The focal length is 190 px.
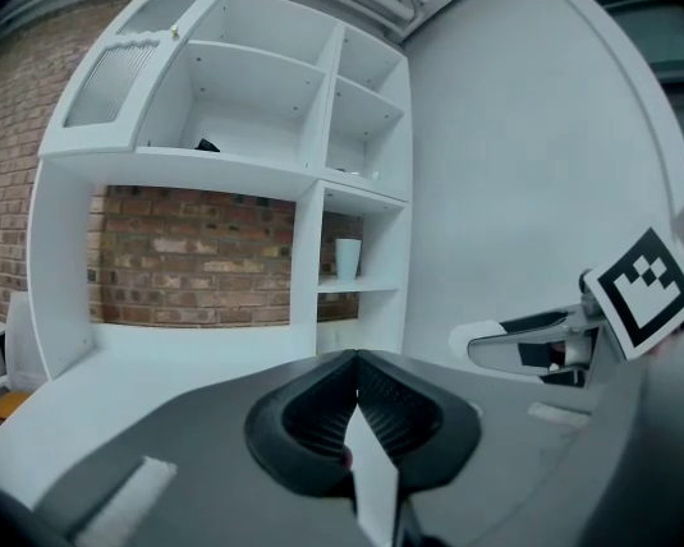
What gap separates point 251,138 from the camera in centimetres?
53.2

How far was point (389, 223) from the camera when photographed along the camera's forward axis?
60.0cm

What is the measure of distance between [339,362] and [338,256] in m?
0.482

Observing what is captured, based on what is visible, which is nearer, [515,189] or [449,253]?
[515,189]

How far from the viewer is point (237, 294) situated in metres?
0.645

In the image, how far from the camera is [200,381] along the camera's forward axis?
404 millimetres

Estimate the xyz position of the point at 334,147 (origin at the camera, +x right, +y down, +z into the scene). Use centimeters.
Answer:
(-3.8, -48.5, 65.9)

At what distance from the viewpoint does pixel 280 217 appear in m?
0.684

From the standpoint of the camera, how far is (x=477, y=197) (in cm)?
63.2

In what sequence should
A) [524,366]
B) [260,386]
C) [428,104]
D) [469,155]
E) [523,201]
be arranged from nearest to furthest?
[260,386]
[524,366]
[523,201]
[469,155]
[428,104]

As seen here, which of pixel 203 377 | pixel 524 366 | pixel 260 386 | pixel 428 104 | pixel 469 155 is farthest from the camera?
pixel 428 104

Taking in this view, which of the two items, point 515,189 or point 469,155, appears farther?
point 469,155

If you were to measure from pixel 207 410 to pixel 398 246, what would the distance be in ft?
1.888

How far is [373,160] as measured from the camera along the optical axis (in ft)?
2.179

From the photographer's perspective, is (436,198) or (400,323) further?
(436,198)

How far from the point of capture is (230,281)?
63.1 centimetres

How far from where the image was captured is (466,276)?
27.65 inches

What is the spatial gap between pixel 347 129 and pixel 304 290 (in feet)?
2.064

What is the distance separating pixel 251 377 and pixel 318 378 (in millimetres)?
31

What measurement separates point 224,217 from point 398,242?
58.3 centimetres

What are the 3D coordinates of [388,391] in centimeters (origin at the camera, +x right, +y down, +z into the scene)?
(2.0, 5.6, 8.1)

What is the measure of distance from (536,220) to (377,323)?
66.4 cm

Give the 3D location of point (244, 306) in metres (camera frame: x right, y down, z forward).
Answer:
(-0.348, 0.118, 0.661)
